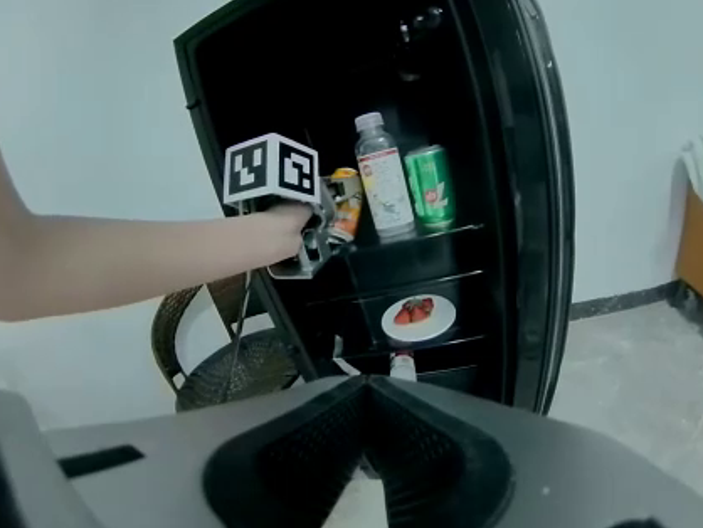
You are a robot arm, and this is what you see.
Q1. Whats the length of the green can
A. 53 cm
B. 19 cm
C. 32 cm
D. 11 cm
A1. D

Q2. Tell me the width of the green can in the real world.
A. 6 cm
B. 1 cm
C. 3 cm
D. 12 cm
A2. A

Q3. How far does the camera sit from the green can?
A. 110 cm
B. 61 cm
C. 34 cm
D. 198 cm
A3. C

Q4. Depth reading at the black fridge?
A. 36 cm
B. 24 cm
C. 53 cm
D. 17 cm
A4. B

